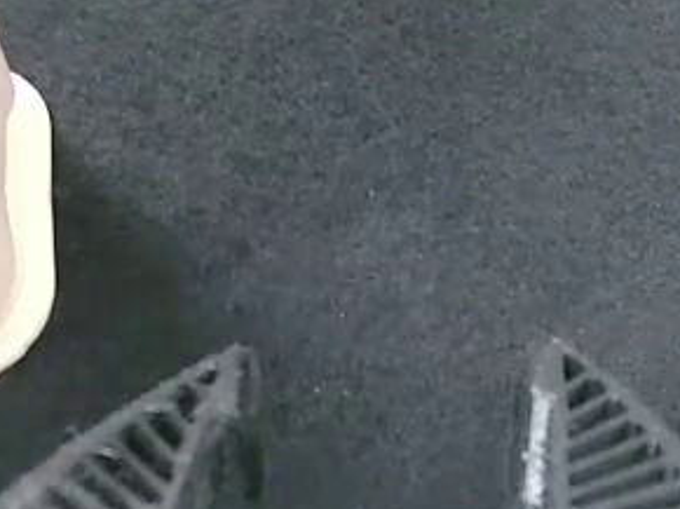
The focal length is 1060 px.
Can you tell me which is farther away, the point at (113, 362) or the point at (369, 66)? Tell me briefly. Answer: The point at (369, 66) is further away.
From the camera, how far is the point at (456, 158)? Tell me briefly. Answer: About 7.9 inches from the camera.
Checking: how far is the point at (174, 155) from my camera right now? Tell me briefly. Answer: Around 7.9 inches.
What's the camera depth reading for the point at (238, 275)? Tell me briefly. Answer: That's 7.5 inches.
I want to know how far the point at (402, 287) is from the camera. Tell me briefly. Answer: That's 7.4 inches.
Could you estimate how far the point at (470, 451) is from the camera? Tell me briefly. Answer: 6.9 inches from the camera.
